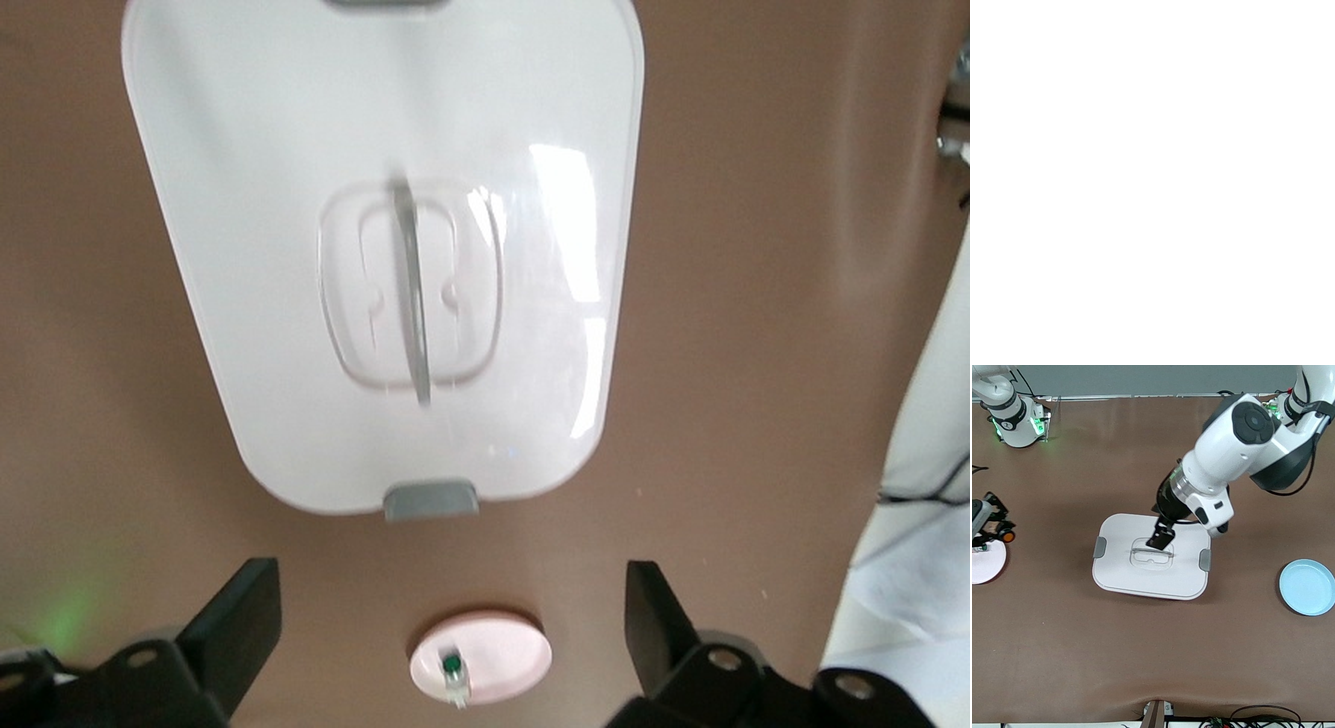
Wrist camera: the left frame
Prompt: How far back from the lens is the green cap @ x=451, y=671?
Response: Around 0.766 meters.

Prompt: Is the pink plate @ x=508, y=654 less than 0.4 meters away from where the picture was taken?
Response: No

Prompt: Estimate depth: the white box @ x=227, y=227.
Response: Close to 0.289 meters.

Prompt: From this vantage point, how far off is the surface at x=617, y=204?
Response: Depth: 0.308 meters.

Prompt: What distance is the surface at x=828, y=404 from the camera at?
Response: 0.610 meters.

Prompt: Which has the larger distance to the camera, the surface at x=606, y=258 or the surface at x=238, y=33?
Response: I think the surface at x=606, y=258.

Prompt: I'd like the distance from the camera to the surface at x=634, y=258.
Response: It's roughly 0.494 meters from the lens.

